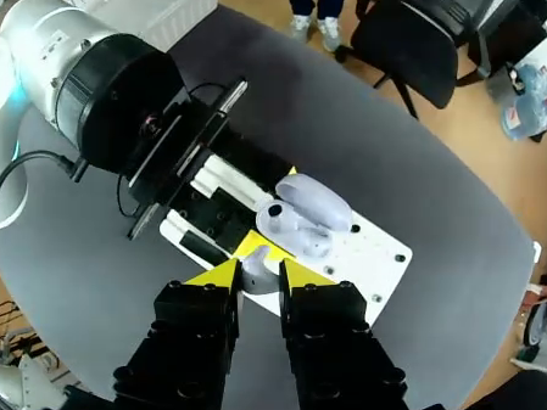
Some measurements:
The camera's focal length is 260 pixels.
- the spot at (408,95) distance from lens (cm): 106
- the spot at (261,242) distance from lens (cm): 16
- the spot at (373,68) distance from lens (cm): 119
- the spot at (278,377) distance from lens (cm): 29
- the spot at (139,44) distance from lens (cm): 9
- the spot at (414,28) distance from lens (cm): 76
